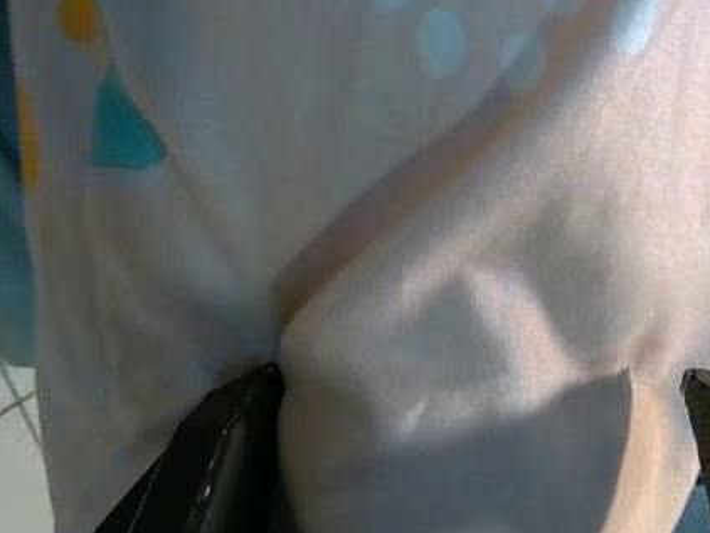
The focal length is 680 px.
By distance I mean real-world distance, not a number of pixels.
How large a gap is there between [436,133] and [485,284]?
20 mm

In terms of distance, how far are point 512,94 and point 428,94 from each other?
10 millimetres

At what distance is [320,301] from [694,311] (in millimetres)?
70

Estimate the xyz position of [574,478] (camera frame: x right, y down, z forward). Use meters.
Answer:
(0.034, 0.033, 0.103)

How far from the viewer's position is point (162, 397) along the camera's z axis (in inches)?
3.92

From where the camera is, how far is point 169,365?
98mm

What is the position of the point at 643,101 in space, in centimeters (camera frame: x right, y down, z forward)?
(3.9, -2.2, 8.9)

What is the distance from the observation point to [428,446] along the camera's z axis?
91mm

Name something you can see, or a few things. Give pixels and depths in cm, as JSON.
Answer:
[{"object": "pillow", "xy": [446, 241], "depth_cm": 8.5}]

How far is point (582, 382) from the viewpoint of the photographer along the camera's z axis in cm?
10.2

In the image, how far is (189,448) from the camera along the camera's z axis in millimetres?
82

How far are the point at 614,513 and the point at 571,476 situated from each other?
14mm

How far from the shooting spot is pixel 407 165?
0.086 meters

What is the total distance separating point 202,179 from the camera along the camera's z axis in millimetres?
86

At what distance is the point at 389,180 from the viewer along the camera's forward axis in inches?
3.41
